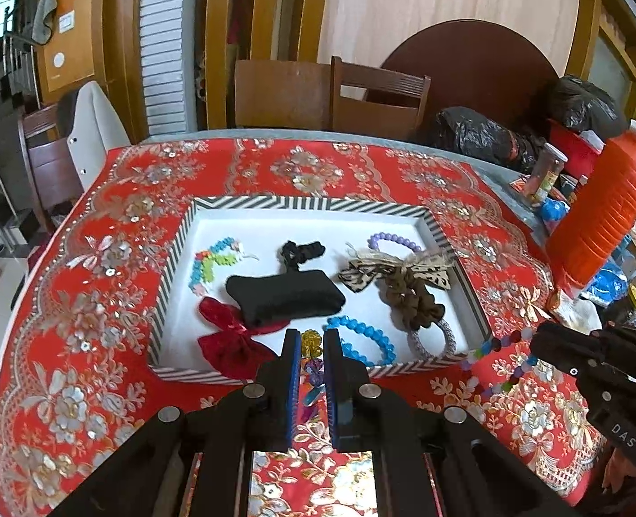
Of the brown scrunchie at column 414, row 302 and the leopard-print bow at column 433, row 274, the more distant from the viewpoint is the leopard-print bow.
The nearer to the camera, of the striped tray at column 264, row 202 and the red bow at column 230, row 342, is the red bow.
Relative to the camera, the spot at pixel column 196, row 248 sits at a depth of 12 inches.
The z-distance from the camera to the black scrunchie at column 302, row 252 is 12 inches.
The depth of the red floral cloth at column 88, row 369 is 7 inches.
